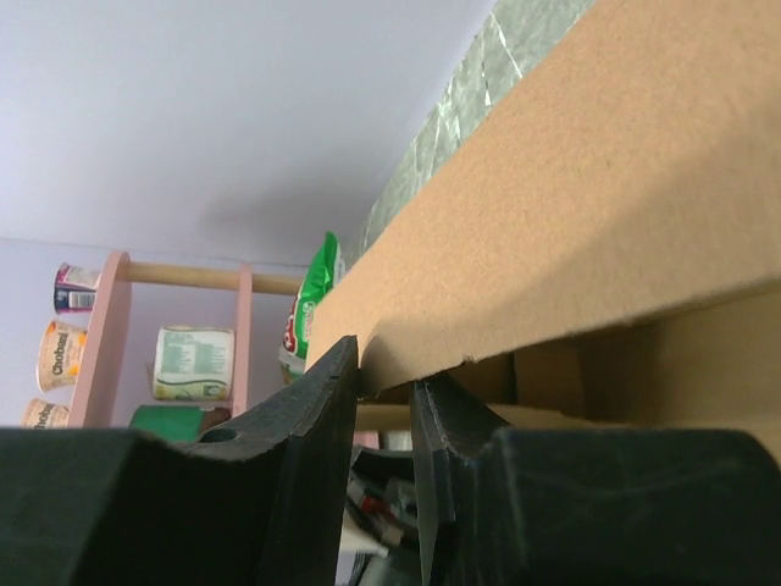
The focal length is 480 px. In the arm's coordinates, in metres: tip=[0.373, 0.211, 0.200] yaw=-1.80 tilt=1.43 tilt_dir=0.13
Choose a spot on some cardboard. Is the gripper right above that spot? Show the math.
Cardboard: at (611, 200)
Spot straight below the gripper: (382, 349)
Error right in the image ≈ 0.086 m
Error up in the image ≈ 0.012 m
Image right, in the arm's axes = (cos(yaw), sin(yaw)) = (cos(-1.80), sin(-1.80)) = (-0.227, -0.974)
Image up, in the arm's axes = (-sin(yaw), cos(yaw)) = (0.974, -0.227)
Move = error right × image right + error up × image up = 0.086 × (-0.227, -0.974) + 0.012 × (0.974, -0.227) = (-0.008, -0.086) m
Goal = tip + move = (0.373, 0.211) + (-0.008, -0.086) = (0.365, 0.125) m
Distance to move = √((-0.008)² + (-0.086)²) = 0.086 m
Lined up (within 0.02 m)? 0.086 ≥ 0.02, so no
